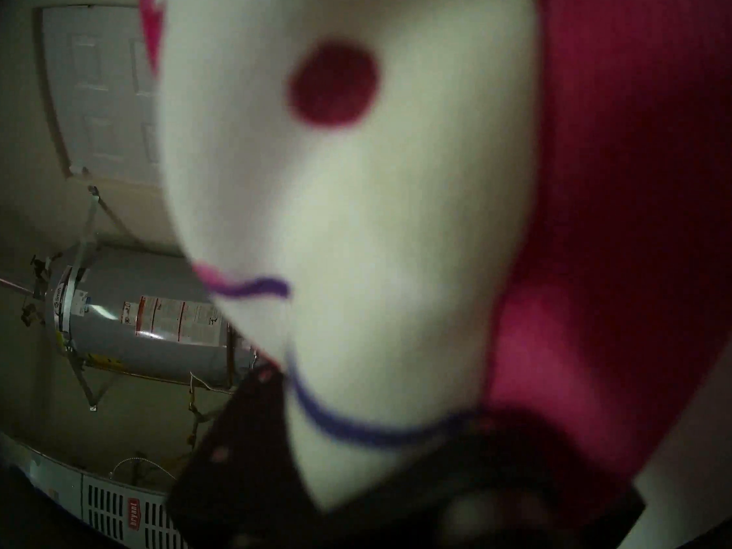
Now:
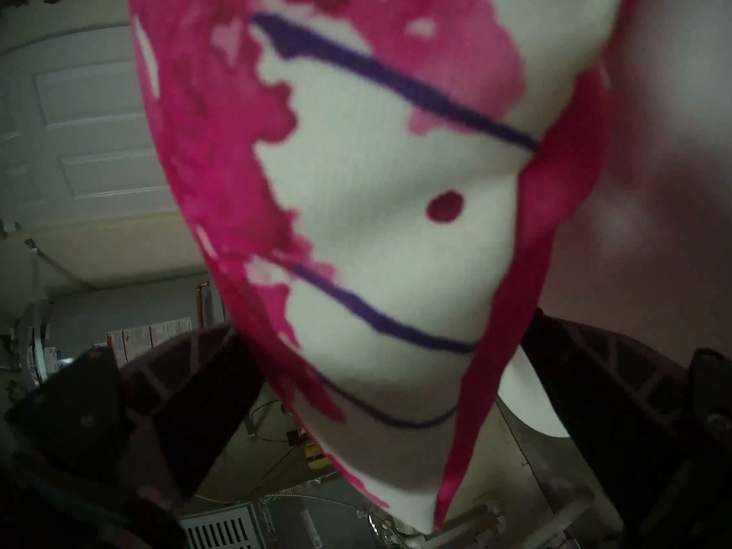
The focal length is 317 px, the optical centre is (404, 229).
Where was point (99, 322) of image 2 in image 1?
[138, 283]
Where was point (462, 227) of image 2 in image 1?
moved
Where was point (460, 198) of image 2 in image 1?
moved
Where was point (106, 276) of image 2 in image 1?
[160, 242]
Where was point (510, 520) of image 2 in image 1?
out of view
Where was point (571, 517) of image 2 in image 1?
out of view
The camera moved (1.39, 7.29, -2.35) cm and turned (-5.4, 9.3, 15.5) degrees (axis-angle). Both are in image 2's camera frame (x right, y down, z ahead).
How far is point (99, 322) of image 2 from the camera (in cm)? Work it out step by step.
Match in image 1: (138, 283)
Lens distortion: too large to triangulate
Depth by eye ≈ 117.9 cm
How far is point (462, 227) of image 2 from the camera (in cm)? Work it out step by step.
Match in image 1: it moved, so can't triangulate
Depth by eye ≈ 4.7 cm
